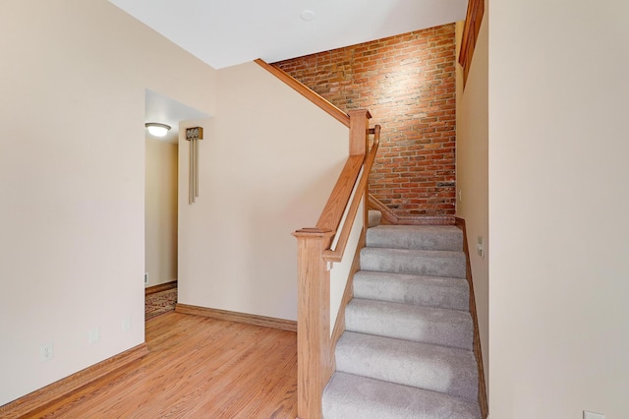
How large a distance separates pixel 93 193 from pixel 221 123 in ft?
5.25

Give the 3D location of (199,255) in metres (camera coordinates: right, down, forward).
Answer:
(-1.41, 0.56, 3.52)

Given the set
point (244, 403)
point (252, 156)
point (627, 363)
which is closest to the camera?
point (627, 363)

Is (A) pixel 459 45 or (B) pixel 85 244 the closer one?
(B) pixel 85 244

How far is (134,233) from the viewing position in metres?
2.56

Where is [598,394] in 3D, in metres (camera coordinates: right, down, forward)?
(1.23, 0.80, 1.25)

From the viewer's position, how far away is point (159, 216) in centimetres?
464

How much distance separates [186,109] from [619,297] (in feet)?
12.1

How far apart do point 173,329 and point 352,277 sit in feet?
6.87

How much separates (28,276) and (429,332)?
266 centimetres

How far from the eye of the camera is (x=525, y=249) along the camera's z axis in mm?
1356

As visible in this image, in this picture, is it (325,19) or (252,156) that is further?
(252,156)

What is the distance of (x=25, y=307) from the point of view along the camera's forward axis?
186 cm

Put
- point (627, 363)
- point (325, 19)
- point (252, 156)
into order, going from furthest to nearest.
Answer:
point (252, 156) → point (325, 19) → point (627, 363)

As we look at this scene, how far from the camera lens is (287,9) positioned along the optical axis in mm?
2467

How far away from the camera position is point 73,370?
2088 millimetres

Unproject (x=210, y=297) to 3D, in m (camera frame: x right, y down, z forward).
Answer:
(-1.24, 1.06, 3.46)

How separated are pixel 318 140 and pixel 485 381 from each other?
7.60ft

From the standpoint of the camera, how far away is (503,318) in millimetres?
1383

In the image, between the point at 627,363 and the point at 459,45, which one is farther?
the point at 459,45

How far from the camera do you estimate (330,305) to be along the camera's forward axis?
6.15 feet

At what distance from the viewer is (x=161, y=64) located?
9.16 feet

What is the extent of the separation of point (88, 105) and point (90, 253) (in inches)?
44.7
